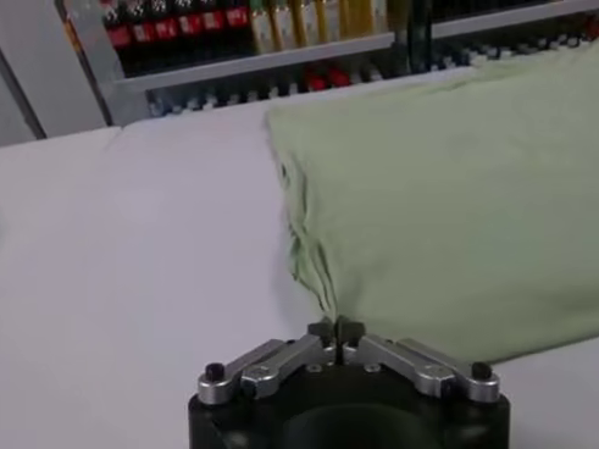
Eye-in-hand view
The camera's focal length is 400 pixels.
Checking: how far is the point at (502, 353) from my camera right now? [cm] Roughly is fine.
24 cm
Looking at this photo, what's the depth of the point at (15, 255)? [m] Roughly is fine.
0.40 m
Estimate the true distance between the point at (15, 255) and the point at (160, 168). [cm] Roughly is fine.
18 cm
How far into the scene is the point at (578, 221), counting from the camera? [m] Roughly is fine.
0.32 m
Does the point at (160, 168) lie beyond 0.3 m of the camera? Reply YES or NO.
YES
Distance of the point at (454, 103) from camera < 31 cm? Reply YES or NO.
NO
